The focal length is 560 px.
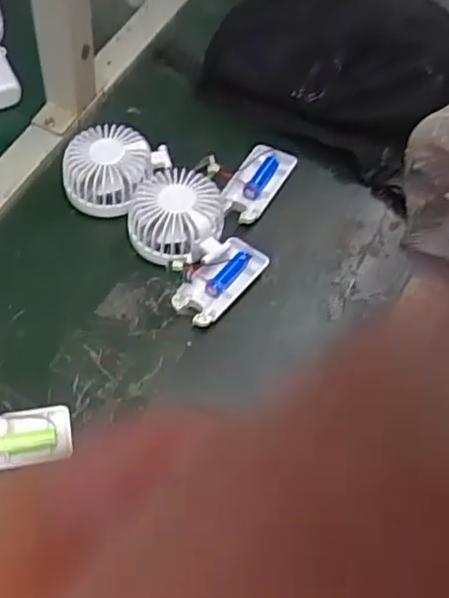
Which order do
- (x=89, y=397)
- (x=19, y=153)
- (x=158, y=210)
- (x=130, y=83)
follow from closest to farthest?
(x=89, y=397), (x=158, y=210), (x=19, y=153), (x=130, y=83)

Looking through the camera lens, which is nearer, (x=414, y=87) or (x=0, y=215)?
(x=0, y=215)

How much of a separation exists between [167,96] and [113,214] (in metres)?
0.185

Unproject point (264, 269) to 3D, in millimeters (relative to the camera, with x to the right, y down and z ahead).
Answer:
(30, -19, 540)

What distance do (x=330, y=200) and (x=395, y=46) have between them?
0.150 m

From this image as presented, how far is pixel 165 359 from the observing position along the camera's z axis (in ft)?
1.577

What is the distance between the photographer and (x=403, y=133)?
2.123 feet

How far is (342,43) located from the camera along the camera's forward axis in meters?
0.632

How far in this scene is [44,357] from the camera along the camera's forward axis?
474 mm

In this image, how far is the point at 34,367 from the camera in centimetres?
46.7

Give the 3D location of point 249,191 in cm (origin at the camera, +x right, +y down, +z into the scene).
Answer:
(1.6, -9.5, 59.1)

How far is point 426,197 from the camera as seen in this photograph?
317mm

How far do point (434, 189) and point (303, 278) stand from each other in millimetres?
241

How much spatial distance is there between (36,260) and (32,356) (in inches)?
4.02

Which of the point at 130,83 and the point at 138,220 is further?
the point at 130,83

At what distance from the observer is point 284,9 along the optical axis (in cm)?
64.2

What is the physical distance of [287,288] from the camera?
537mm

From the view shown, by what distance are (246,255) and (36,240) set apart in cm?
20.0

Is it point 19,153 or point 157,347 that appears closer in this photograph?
point 157,347

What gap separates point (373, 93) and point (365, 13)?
3.04 inches

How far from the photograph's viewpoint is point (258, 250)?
543 millimetres

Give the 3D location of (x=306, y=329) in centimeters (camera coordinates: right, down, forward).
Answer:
(6.6, 3.4, 51.5)

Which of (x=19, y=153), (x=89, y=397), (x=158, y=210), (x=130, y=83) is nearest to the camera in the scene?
(x=89, y=397)
